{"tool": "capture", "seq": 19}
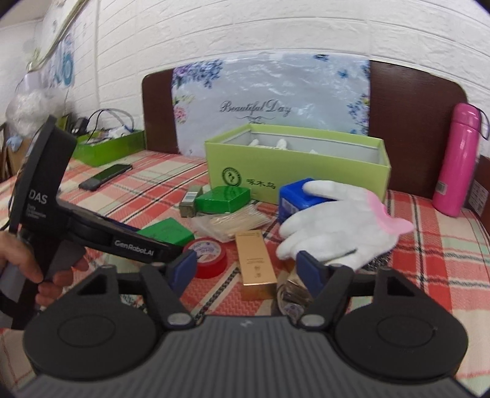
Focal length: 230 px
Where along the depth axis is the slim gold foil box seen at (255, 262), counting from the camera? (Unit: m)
0.209

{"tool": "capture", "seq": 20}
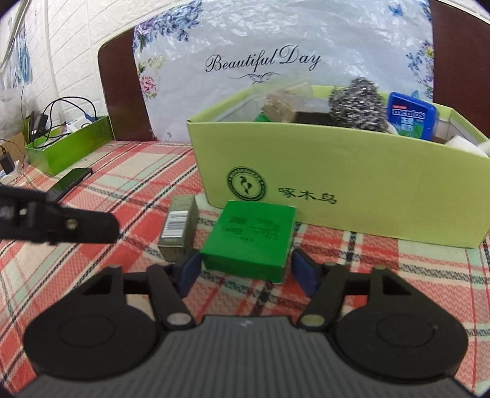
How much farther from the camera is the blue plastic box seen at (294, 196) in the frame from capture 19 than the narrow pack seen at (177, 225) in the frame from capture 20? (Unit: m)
0.084

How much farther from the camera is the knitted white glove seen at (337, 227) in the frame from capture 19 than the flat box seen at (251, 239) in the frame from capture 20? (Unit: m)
0.059

